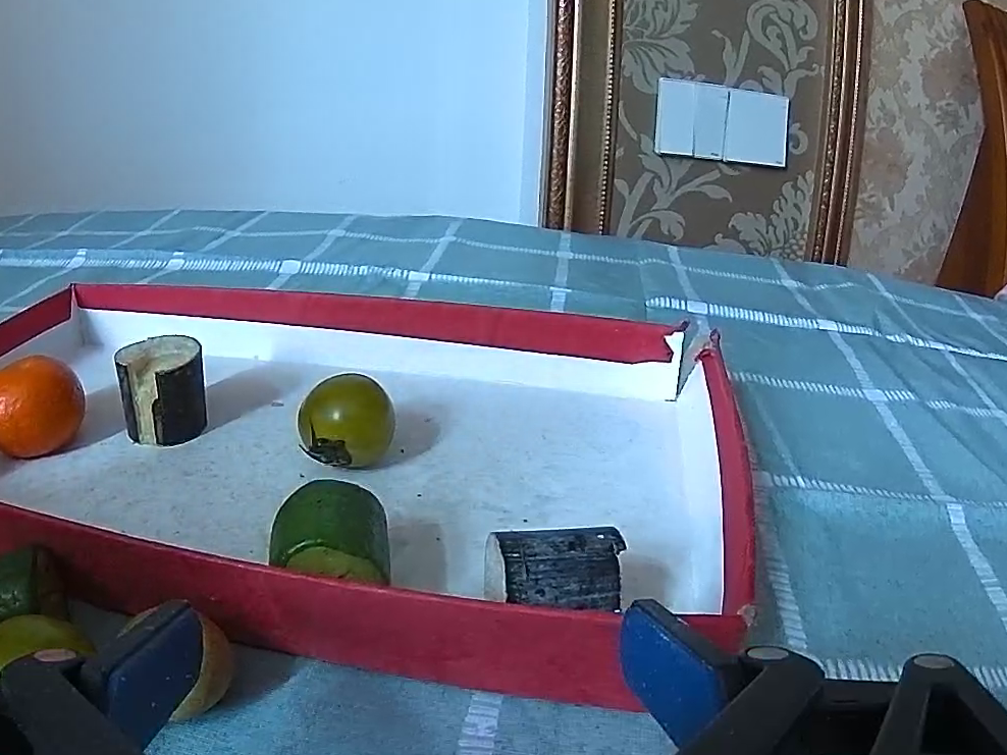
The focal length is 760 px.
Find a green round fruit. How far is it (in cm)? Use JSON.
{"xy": [349, 419], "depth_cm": 26.0}
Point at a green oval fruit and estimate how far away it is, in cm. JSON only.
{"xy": [331, 525], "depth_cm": 19.5}
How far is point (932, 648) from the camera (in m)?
0.19
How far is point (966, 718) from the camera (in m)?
0.07
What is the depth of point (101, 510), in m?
0.25
